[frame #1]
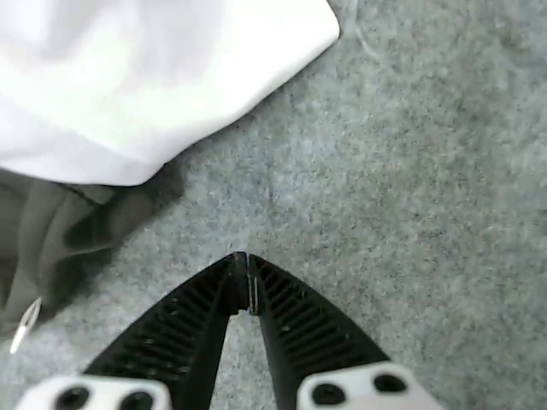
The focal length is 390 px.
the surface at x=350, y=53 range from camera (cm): 15
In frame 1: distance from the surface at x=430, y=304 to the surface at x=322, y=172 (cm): 6
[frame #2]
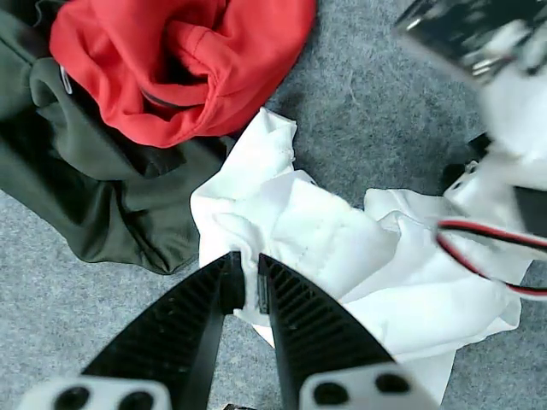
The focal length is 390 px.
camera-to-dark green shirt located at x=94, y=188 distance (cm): 25
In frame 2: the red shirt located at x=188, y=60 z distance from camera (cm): 18
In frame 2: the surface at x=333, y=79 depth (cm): 25
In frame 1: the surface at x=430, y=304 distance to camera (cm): 15
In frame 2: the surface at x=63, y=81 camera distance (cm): 19
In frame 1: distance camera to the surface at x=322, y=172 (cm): 15
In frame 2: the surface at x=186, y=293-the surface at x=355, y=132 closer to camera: surface at x=186, y=293
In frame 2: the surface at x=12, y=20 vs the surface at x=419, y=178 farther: surface at x=419, y=178
